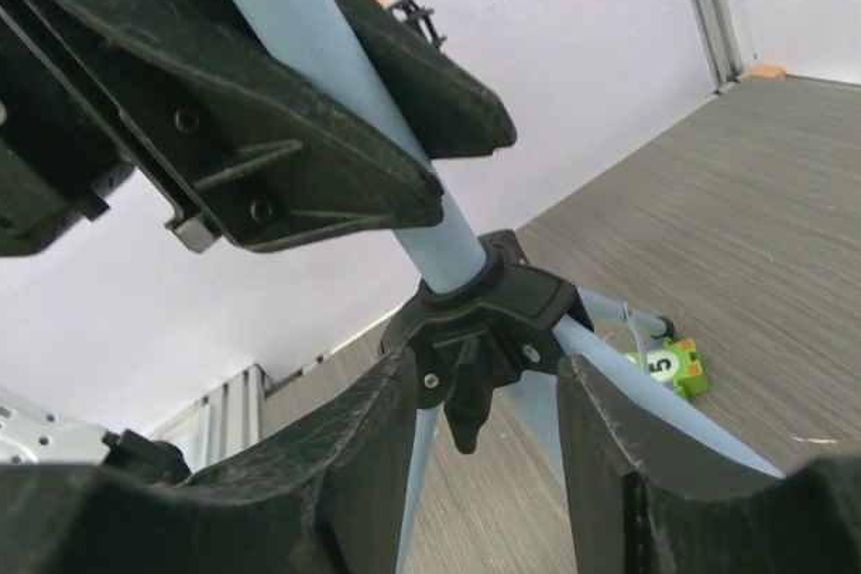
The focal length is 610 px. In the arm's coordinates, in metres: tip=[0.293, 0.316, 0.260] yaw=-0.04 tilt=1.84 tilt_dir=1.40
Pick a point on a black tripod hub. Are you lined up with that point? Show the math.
Black tripod hub: at (477, 306)
Going straight down, the gripper lands at: (484, 366)
Offset right in the picture ≈ 0.000 m
Offset up in the picture ≈ 0.017 m
Picture right, in the arm's axes = (cos(yaw), sin(yaw)) = (cos(-0.04), sin(-0.04)) = (0.999, -0.040)
Picture up, in the arm's axes = (-sin(yaw), cos(yaw)) = (0.040, 0.999)
Move = offset right × picture right + offset up × picture up = 0.000 × (0.999, -0.040) + 0.017 × (0.040, 0.999) = (0.001, 0.017) m
Target = tip + move = (0.293, 0.316) + (0.001, 0.017) = (0.294, 0.333) m
Distance to move = √(0.001² + 0.017²) = 0.017 m
Lined up (within 0.02 m)? 0.017 < 0.02, so yes
